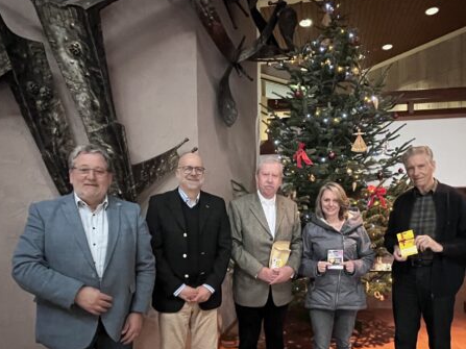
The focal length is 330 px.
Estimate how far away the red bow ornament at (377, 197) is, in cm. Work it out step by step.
Endpoints: (370, 185), (370, 206)
Real span ≈ 20.5 cm
Span in the image = 206 − 185 = 21 px
Depth = focal length × real span ÷ span in the image = 330 × 20.5 ÷ 21 = 322.1 cm
